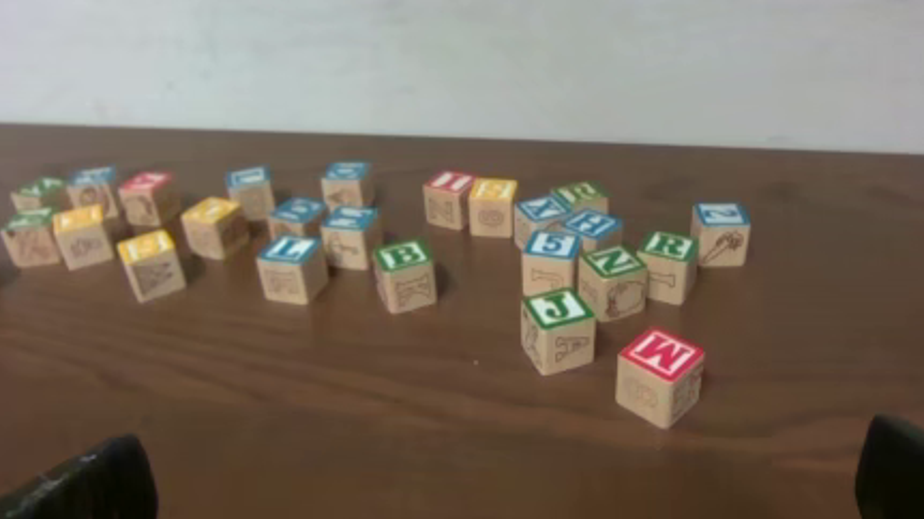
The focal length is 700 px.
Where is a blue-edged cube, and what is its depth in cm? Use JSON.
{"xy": [294, 275], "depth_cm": 41.2}
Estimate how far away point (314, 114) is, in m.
0.662
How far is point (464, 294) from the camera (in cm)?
42.7
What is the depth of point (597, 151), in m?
0.603
